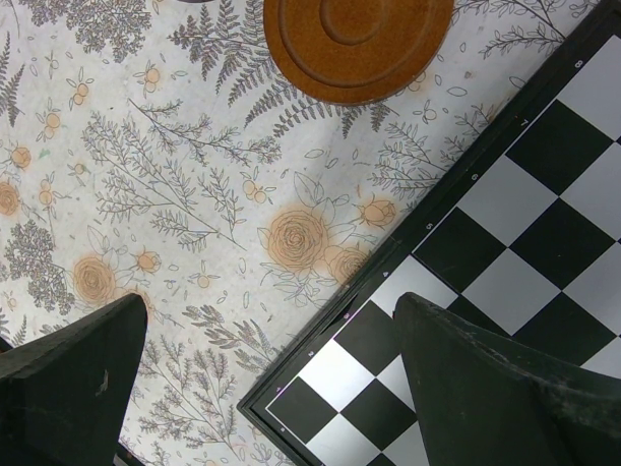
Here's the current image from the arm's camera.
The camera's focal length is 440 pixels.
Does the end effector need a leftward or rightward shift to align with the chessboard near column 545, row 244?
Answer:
right
